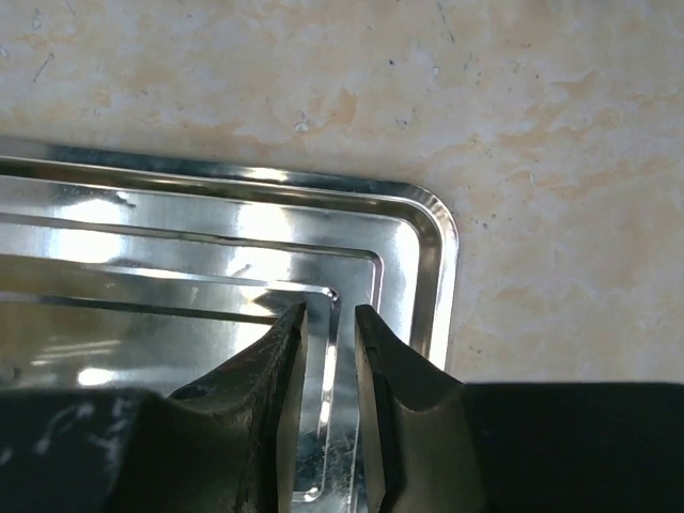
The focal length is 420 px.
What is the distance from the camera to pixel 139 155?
0.230 meters

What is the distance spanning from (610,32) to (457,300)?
18.1 cm

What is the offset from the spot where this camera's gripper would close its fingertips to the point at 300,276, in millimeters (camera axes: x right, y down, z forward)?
(-20, -11, 93)

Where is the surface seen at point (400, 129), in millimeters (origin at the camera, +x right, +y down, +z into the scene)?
(34, -75, 241)

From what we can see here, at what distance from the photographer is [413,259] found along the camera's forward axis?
0.244 meters

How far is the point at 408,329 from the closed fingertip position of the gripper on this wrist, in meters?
0.106

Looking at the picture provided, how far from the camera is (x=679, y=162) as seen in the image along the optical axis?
0.822 feet

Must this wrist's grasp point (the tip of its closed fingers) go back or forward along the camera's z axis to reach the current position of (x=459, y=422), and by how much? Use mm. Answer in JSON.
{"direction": "back", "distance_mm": 109}

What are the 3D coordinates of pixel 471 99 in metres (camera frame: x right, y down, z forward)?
(0.075, -0.093, 0.242)

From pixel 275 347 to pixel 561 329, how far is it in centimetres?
21.0

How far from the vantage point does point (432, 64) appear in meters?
0.239

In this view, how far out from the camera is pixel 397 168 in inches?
9.52

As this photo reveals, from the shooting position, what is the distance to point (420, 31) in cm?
23.8

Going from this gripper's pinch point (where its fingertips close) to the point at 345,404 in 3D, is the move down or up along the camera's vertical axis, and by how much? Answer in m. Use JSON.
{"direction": "down", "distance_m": 0.066}

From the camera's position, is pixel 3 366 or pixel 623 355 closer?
pixel 3 366

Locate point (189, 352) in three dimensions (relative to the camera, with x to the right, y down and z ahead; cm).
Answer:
(-8.8, 5.3, 24.1)

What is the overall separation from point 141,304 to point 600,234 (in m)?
0.274

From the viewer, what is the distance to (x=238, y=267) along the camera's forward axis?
9.45 inches

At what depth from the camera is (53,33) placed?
8.95 inches

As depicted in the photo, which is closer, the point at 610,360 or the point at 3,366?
the point at 3,366

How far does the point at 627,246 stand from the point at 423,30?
17.8 cm

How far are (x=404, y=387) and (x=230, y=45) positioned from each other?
8.70 inches

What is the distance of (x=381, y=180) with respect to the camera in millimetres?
242

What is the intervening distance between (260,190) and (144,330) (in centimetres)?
10.4
